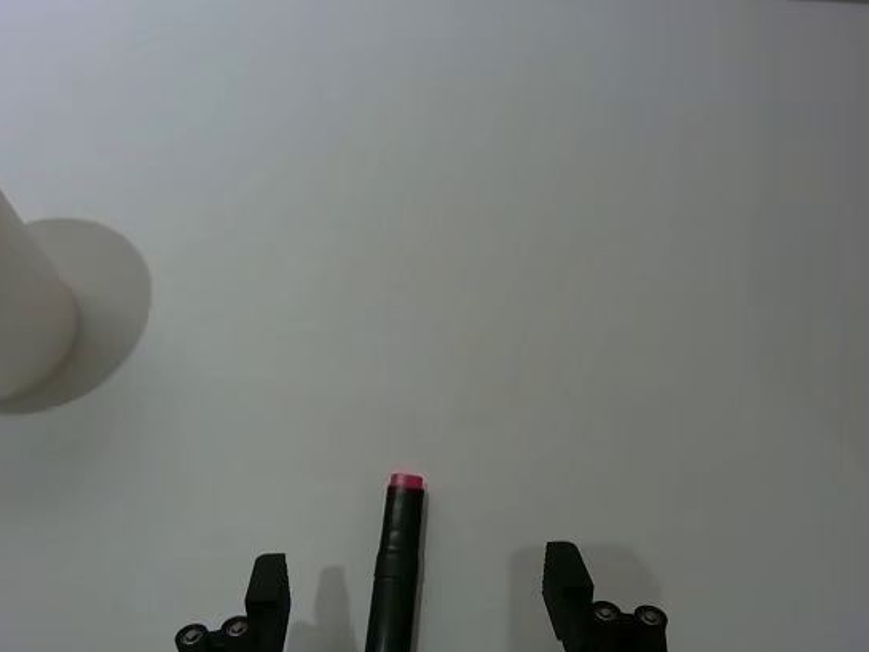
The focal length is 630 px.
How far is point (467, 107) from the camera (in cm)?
30.6
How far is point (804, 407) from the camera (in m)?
0.249
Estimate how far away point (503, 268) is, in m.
0.274
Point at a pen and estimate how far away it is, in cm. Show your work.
Position in the image: (391, 582)
Endpoints: (373, 587), (419, 592)
Apparent span = √((419 - 373)² + (592 - 587)²) = 46 px
Physical span ≈ 1.6 cm
Depth = focal length × physical span / apparent span = 630 × 1.6 / 46 = 21.9 cm
